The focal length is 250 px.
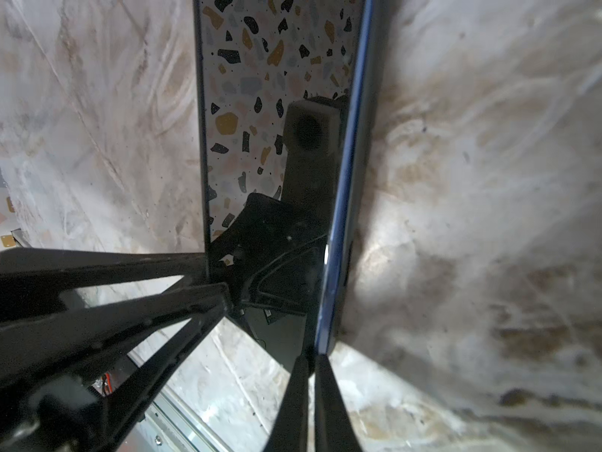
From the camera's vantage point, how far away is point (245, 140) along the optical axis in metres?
0.103

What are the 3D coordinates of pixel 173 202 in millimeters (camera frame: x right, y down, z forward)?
(-74, -13, 151)

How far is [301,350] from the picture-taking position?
113 millimetres

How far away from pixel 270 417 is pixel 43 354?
118mm

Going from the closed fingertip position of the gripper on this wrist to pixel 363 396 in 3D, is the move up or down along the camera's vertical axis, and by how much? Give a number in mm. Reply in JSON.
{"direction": "down", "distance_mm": 18}

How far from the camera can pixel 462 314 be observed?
76 mm

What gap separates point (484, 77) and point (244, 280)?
10.9cm

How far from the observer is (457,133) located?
6.5cm

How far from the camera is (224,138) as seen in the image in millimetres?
104

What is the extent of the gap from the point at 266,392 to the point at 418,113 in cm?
15.2

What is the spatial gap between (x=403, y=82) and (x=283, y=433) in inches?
3.56

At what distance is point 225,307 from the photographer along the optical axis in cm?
12.0

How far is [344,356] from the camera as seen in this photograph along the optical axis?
0.107 m

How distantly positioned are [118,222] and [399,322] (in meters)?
0.211

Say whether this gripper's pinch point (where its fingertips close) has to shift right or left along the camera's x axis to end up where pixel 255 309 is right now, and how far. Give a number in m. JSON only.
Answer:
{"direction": "left", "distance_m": 0.025}

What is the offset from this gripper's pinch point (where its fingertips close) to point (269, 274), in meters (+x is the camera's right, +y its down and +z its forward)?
(-0.017, -0.030, 0.018)

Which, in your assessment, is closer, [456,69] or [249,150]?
[456,69]

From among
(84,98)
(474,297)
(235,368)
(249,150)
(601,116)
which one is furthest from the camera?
(84,98)

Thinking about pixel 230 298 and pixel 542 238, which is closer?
pixel 542 238

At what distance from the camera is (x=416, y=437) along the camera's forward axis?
0.317 feet

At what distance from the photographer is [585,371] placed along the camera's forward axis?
0.062 meters

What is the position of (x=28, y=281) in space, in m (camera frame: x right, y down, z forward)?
(-0.102, 0.019, 0.100)

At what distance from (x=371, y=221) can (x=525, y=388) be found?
6.3 cm

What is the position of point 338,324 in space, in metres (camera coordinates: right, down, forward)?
(0.015, 0.037, 0.102)

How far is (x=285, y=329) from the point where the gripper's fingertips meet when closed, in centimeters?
2.4

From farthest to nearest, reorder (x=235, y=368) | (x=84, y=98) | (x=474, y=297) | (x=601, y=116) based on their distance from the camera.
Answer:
(x=84, y=98) → (x=235, y=368) → (x=474, y=297) → (x=601, y=116)

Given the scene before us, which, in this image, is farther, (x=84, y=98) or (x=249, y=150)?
(x=84, y=98)
